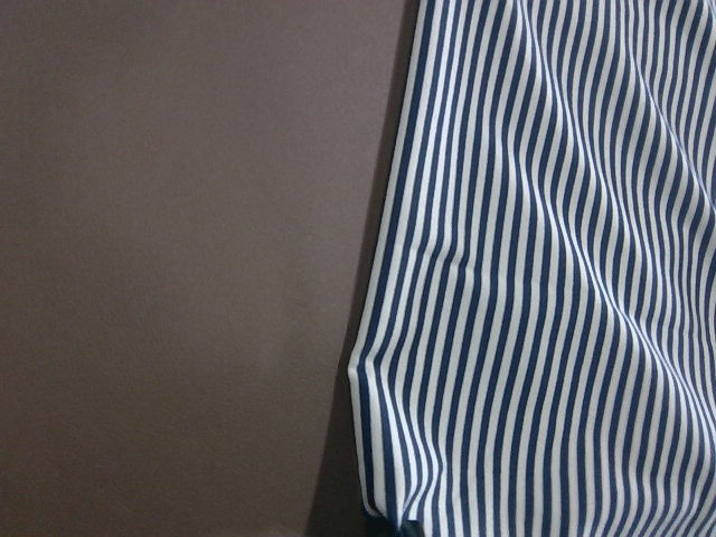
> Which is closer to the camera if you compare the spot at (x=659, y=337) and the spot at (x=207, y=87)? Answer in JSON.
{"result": "spot at (x=207, y=87)"}
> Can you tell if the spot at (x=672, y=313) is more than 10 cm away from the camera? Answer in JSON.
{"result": true}
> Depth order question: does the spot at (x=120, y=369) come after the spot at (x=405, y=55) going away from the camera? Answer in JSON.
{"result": false}
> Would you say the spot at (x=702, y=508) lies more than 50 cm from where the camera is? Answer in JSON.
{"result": false}
